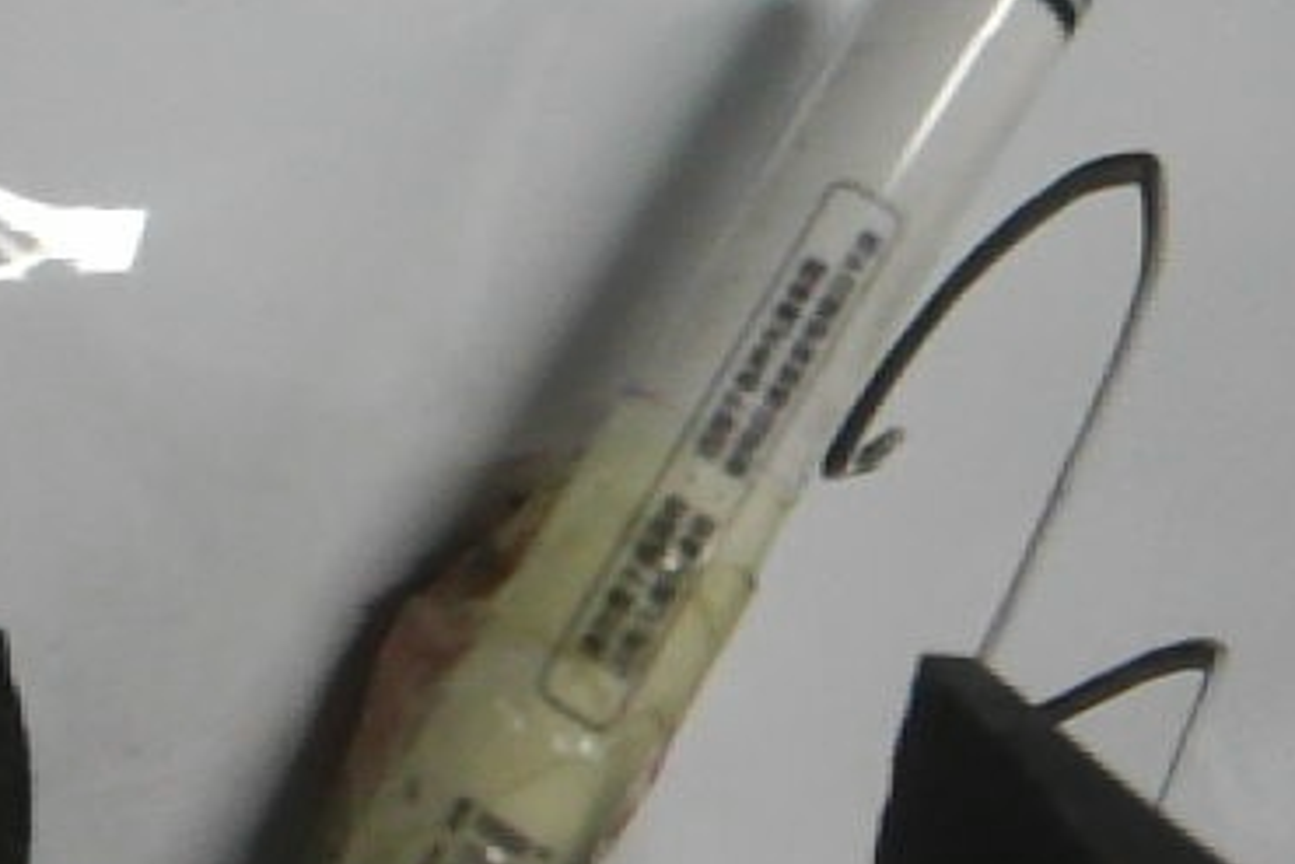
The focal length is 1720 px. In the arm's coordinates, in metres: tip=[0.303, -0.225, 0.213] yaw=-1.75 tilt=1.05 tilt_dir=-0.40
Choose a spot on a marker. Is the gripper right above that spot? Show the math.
Marker: pixel (778, 383)
Going straight down, the gripper lands at: (446, 778)
Error right in the picture ~ 0.017 m
Error up in the picture ~ 0.023 m
Picture right, in the arm's axes = (cos(yaw), sin(yaw)) = (cos(-1.75), sin(-1.75)) = (-0.178, -0.984)
Picture up, in the arm's axes = (-sin(yaw), cos(yaw)) = (0.984, -0.178)
Move = error right * picture right + error up * picture up = 0.017 * (-0.178, -0.984) + 0.023 * (0.984, -0.178) = (0.020, -0.021) m
New position = tip + move = (0.303, -0.225) + (0.020, -0.021) = (0.323, -0.246) m
Distance to move = sqrt(0.020**2 + (-0.021)**2) = 0.029 m
Lined up (within 0.02 m)? 0.029 >= 0.02, so no
